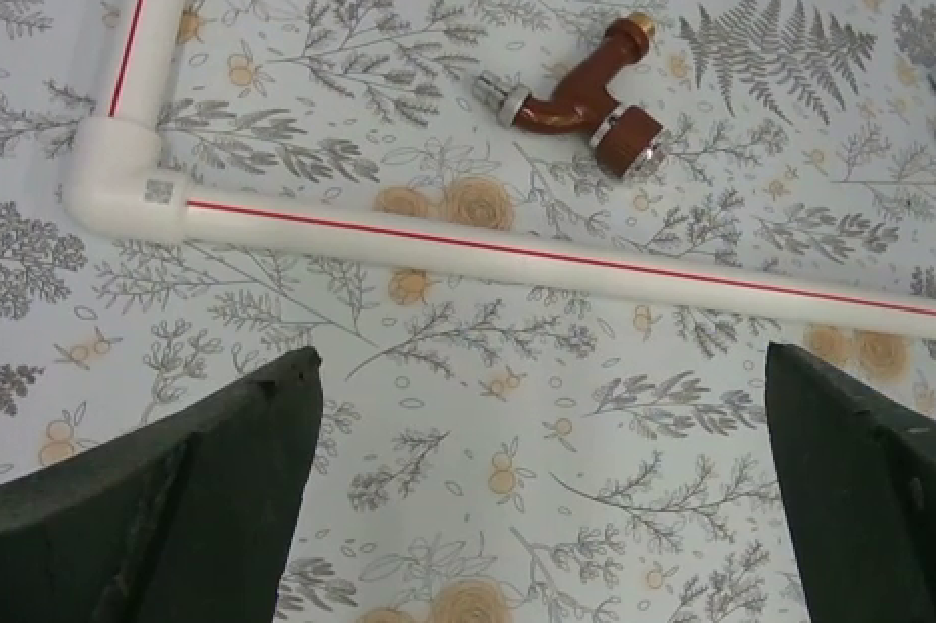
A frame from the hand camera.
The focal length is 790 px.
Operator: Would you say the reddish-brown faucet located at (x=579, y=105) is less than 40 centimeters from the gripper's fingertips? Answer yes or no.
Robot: Yes.
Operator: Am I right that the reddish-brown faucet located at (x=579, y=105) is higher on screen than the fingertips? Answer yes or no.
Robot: Yes.
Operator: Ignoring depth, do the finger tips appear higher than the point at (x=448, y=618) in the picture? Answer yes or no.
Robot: Yes.
